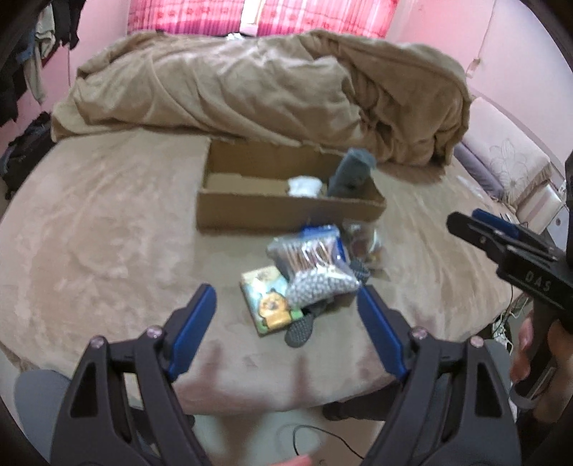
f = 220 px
The picture card located at (268, 301) is how far from the camera? Tell me briefly. Answer: The picture card located at (268, 301) lies at roughly 20.8 cm from the camera.
The surface at (378, 280) is how far from the camera? Tell me briefly. Answer: The surface at (378, 280) lies at roughly 28.6 cm from the camera.
The surface at (364, 295) is how far from the camera? Tell me briefly. Answer: The surface at (364, 295) lies at roughly 10.7 cm from the camera.
The surface at (347, 289) is how far from the camera? Tell me briefly. Answer: The surface at (347, 289) lies at roughly 20.7 cm from the camera.
The surface at (232, 70) is how far from the camera? Tell me briefly. Answer: The surface at (232, 70) lies at roughly 36.3 cm from the camera.
The surface at (462, 173) is how far from the camera? Tell me briefly. Answer: The surface at (462, 173) lies at roughly 79.8 cm from the camera.
Estimate depth: the surface at (299, 342). Tell me briefly. Answer: The distance from the camera to the surface at (299, 342) is 20.7 cm.
